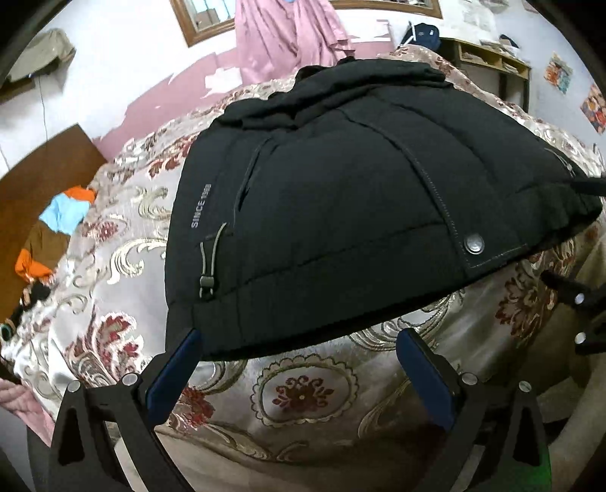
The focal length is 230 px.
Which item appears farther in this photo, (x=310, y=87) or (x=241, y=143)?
(x=310, y=87)

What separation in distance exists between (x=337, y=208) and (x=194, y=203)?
0.484ft

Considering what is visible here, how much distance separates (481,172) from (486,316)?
0.120m

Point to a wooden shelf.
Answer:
(492, 61)

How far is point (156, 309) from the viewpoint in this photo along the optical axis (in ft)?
0.603

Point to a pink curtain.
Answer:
[287, 34]

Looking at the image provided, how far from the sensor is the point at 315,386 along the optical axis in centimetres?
15.4

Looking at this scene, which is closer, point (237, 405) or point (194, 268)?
point (237, 405)

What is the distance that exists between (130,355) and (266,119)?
1.214ft

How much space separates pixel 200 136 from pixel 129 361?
346mm

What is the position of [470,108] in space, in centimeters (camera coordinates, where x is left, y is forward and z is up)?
(-22.3, 18.8, 20.3)

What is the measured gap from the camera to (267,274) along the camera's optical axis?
0.495 feet

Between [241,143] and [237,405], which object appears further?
[241,143]

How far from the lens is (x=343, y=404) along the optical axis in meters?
0.151

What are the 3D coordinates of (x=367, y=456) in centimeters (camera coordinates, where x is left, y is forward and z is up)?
(-5.7, 13.8, -15.9)

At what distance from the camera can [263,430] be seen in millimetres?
147

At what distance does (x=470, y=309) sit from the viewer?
150 mm

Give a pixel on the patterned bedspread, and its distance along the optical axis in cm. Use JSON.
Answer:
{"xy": [303, 394], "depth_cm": 15.4}

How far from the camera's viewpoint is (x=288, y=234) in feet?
0.510

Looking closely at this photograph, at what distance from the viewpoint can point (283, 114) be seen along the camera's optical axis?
0.324 metres

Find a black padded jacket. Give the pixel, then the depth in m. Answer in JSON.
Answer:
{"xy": [360, 197], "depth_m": 0.151}
